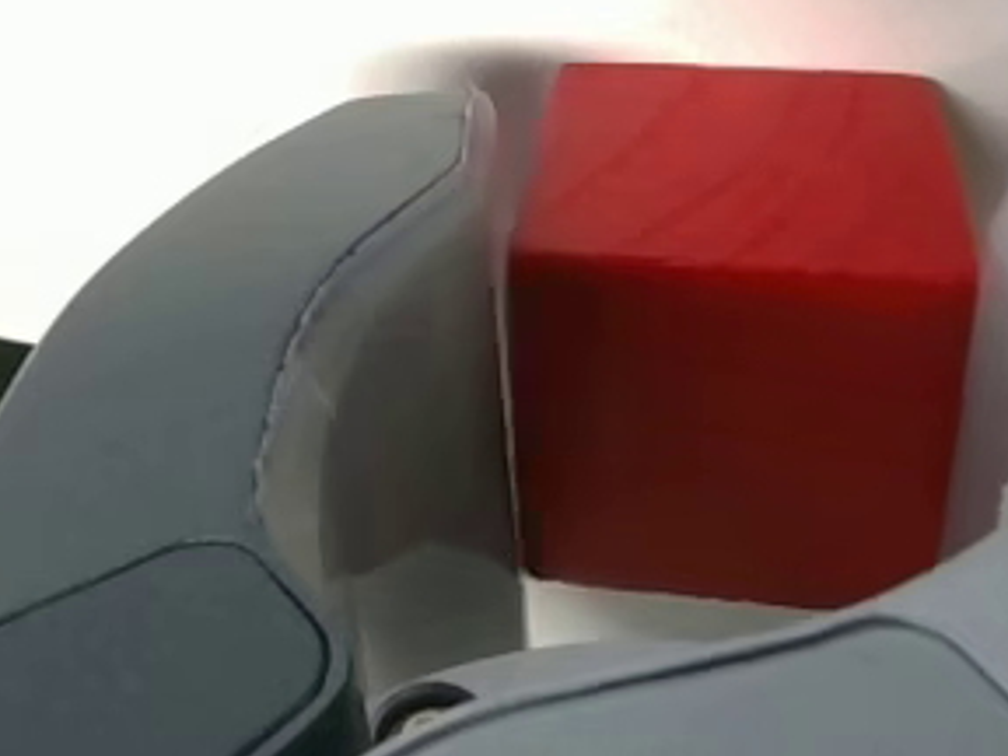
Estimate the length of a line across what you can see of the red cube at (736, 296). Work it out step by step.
Actual size ≈ 5.5 cm
Opposite edges: (723, 600), (747, 68)
Size in pixels = √((747 - 723)² + (600 - 68)²) = 533 px
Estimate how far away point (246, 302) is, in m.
0.094
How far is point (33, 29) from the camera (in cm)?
16.3
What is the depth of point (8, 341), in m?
0.190
